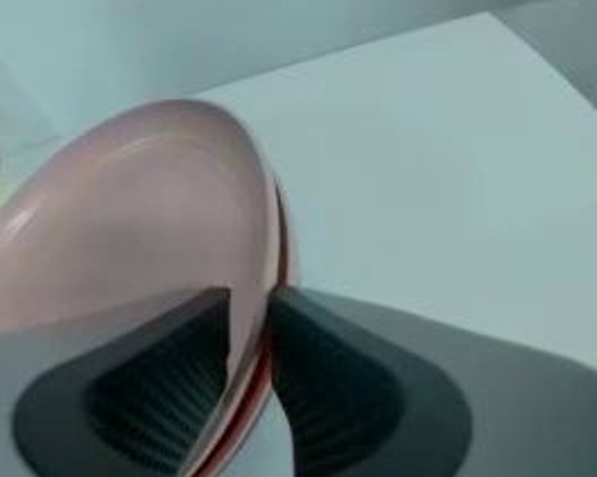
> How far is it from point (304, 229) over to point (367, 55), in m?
0.184 m.
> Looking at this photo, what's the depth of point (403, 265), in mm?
179 mm.
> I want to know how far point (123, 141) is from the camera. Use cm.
19.5 cm.
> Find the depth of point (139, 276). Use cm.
17.0 cm.
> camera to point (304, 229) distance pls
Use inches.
8.1 in.
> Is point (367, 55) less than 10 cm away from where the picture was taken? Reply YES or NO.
NO.
